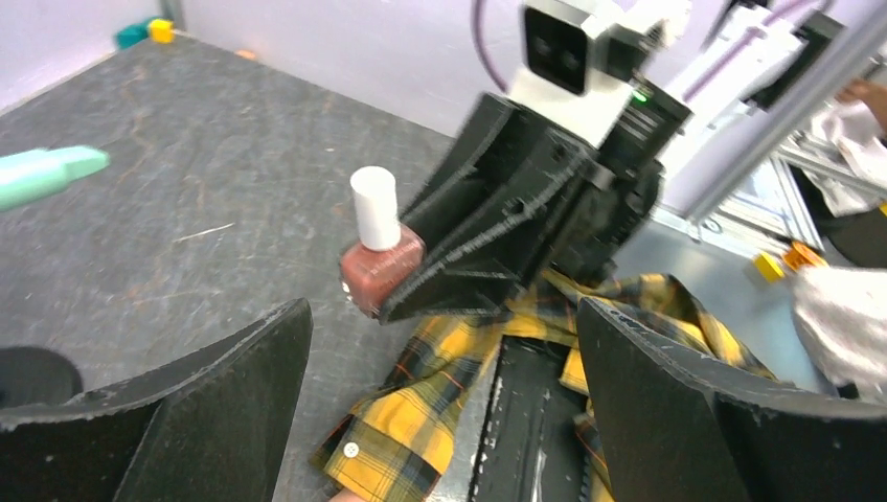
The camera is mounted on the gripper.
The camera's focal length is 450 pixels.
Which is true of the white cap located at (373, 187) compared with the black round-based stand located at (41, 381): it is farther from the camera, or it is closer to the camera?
Closer.
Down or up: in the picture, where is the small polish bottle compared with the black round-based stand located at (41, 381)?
Up.
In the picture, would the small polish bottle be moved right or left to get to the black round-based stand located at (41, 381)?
Left.
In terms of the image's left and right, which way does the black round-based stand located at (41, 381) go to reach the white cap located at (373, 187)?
Right.
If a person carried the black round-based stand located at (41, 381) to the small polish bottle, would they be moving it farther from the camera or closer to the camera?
Closer.
